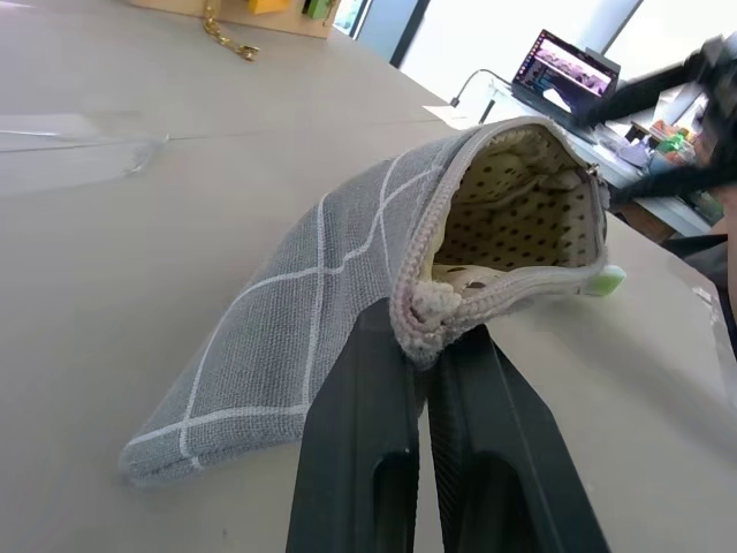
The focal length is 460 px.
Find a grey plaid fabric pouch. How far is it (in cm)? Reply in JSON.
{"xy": [479, 221], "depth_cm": 14.8}
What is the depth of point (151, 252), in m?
0.190
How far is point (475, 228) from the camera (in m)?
0.150
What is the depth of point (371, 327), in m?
0.074
